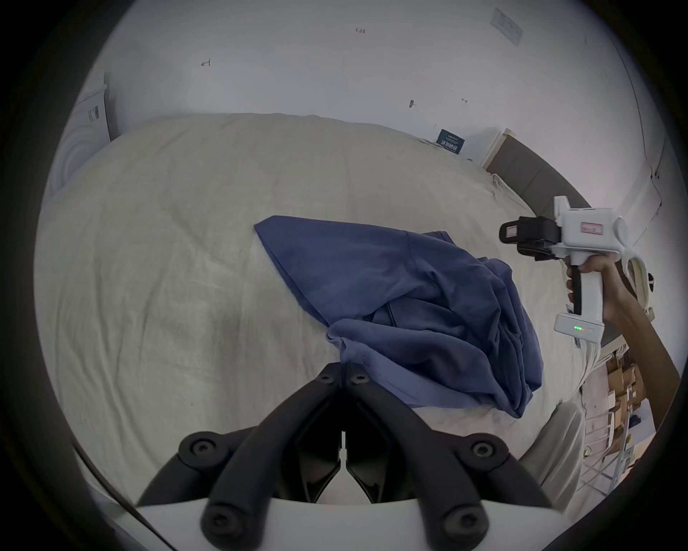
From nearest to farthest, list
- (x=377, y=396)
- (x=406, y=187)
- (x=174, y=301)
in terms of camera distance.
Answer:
(x=377, y=396) → (x=174, y=301) → (x=406, y=187)

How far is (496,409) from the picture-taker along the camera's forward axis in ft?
0.591

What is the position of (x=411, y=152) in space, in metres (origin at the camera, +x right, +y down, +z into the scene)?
(0.240, -0.446, 0.622)

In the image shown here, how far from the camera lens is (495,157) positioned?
2.733 ft

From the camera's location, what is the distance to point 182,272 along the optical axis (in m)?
0.187

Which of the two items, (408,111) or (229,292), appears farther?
(408,111)

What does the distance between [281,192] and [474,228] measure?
0.426m

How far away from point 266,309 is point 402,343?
0.136 meters

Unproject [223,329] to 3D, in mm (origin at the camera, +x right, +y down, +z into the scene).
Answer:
(-119, 52, 173)

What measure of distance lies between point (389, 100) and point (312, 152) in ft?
2.191

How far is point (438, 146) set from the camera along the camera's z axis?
845 millimetres

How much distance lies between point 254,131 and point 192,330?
1.893 feet

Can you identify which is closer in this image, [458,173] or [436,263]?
[436,263]

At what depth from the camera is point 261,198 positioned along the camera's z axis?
0.930 ft

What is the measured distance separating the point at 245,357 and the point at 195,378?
0.183ft

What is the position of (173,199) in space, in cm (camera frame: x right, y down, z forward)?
(-27.8, -12.5, 23.8)

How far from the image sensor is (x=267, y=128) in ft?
1.609

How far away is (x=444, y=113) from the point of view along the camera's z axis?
0.749m

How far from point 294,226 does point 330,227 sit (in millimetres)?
48

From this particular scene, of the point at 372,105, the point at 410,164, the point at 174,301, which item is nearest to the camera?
the point at 174,301

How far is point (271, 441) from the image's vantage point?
1.86 inches

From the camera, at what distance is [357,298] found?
21.3 cm
